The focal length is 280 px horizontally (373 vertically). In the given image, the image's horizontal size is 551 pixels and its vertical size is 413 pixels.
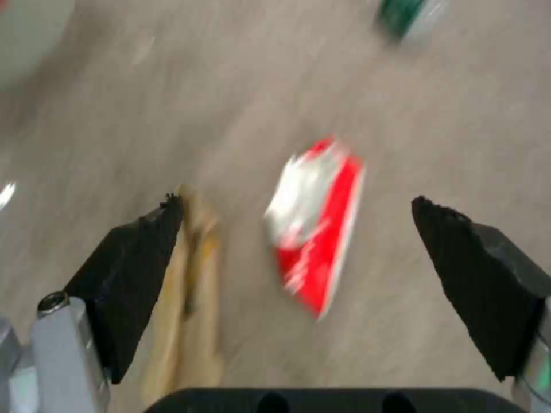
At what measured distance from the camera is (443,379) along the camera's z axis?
13.36 inches

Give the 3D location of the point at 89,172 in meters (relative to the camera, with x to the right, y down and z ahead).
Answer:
(-0.209, -0.029, 0.309)

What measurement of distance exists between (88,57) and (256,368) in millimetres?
342

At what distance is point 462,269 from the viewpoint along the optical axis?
93mm

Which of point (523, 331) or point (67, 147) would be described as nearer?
point (523, 331)

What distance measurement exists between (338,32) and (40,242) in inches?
17.02

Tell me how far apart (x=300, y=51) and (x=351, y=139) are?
12.1 centimetres

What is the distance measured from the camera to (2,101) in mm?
306

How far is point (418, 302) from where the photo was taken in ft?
1.164

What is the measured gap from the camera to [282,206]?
331mm

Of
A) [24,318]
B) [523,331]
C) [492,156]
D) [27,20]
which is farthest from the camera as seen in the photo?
[492,156]

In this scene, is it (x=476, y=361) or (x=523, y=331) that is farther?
(x=476, y=361)

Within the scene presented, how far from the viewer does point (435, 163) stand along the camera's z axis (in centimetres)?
40.8

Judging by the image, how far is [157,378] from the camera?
271 mm

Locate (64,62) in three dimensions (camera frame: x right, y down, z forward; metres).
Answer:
(-0.252, -0.129, 0.330)

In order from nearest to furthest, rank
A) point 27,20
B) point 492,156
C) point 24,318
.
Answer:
point 24,318 → point 27,20 → point 492,156

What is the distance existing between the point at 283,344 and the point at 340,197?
0.481 ft

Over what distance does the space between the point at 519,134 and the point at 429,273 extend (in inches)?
10.53

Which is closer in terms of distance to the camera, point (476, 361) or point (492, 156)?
point (476, 361)

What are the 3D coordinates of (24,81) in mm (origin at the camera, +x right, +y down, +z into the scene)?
(-287, -107, 316)

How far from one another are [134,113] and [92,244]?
12.3 cm

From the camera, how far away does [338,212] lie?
1.106 feet

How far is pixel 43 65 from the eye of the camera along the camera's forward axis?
324 mm
